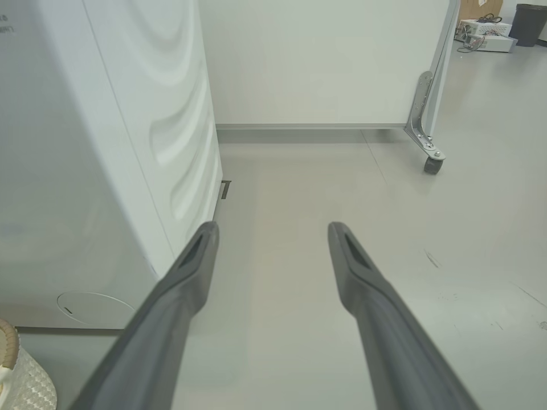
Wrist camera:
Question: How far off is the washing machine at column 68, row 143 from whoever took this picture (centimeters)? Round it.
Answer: 21

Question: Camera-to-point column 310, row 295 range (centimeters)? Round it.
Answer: 49

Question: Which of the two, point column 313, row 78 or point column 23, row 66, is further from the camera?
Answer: point column 313, row 78

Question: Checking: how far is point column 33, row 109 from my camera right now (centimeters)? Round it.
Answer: 19

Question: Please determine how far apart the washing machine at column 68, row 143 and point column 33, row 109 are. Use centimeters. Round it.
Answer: 3

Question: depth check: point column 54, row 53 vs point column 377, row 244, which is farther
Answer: point column 377, row 244

